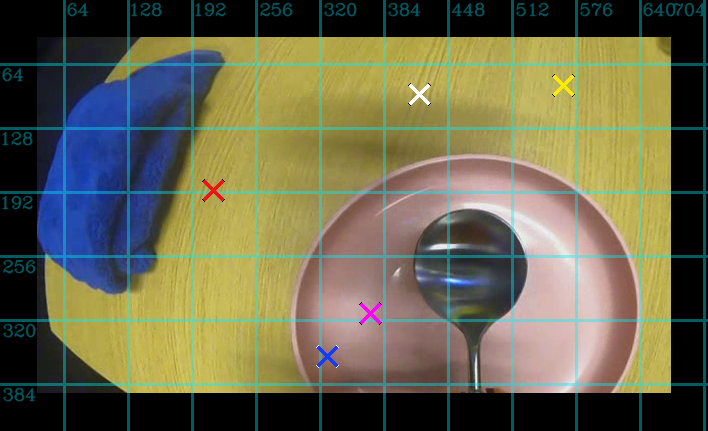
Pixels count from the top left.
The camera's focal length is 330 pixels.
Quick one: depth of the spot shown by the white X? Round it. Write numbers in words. Twenty-one centimetres
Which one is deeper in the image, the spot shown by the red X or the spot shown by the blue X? The spot shown by the red X
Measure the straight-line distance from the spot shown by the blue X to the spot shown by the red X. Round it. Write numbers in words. Fifteen centimetres
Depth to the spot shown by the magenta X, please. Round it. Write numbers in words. Eighteen centimetres
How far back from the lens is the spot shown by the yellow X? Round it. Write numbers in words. Nineteen centimetres
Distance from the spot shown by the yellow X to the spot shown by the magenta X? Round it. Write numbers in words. Twenty-three centimetres
